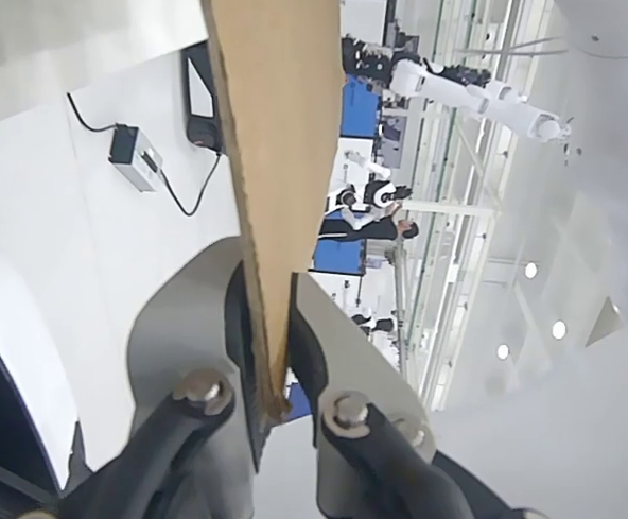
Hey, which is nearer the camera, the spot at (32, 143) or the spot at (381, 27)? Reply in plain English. The spot at (32, 143) is in front.
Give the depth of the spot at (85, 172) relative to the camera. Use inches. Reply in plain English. Close to 56.9in.
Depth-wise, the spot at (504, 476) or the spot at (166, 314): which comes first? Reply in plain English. The spot at (166, 314) is closer to the camera.
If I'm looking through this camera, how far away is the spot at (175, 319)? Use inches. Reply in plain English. That's 3.9in.
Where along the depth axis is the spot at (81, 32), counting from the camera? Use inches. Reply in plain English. 13.2in from the camera.
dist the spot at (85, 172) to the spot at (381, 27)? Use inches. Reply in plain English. About 84.0in apart.
